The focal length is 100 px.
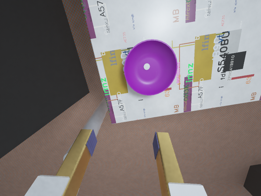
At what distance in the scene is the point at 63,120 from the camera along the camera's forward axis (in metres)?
1.160

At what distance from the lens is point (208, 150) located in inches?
55.52

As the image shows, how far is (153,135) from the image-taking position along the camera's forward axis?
1.281 metres

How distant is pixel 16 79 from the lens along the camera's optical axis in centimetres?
39.0

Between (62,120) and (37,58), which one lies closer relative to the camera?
(37,58)

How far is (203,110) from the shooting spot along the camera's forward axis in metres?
1.199

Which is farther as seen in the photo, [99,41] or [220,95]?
[220,95]

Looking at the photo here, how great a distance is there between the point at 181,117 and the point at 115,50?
120.7 centimetres

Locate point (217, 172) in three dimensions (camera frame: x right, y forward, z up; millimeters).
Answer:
(1380, 1563, -1183)

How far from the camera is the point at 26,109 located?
0.411m

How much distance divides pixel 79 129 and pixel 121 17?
1.276 m

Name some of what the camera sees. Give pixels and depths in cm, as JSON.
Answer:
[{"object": "coin", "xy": [146, 66], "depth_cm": 31.1}, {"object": "bowl", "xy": [157, 69], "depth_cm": 31.7}]

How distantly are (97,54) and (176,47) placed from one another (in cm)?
24.4

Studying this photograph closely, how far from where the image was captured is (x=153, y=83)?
1.076 feet

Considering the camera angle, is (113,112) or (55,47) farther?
(55,47)

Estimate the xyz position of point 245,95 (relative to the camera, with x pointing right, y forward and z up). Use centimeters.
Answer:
(42.8, 36.3, 1.1)

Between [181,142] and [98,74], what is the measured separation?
1367 mm

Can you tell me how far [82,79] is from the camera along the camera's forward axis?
3.092ft
